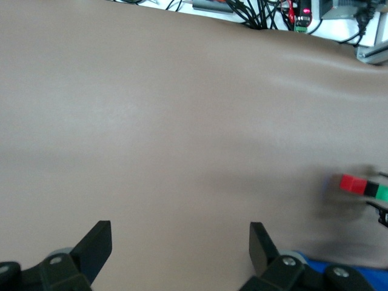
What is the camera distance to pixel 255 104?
543 millimetres

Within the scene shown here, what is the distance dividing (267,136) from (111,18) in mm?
442

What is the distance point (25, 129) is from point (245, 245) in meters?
0.58

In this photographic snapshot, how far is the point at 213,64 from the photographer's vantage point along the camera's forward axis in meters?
0.53

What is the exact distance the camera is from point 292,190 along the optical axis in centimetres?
56.4

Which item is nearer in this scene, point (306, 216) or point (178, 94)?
point (178, 94)

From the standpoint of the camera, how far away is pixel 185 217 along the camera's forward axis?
0.56m

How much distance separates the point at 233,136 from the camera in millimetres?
547

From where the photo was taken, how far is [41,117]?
0.52 metres

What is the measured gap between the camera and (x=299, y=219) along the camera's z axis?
57.0 centimetres

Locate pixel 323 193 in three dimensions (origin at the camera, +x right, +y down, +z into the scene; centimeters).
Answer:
(31.1, 11.1, 56.8)

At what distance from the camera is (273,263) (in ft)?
0.35

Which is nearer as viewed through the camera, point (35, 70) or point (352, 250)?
point (35, 70)

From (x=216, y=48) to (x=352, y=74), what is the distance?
32.8 cm

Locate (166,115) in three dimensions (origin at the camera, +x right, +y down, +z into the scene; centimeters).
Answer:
(-6.9, -7.4, 53.6)

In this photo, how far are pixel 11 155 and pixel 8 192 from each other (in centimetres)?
8.4
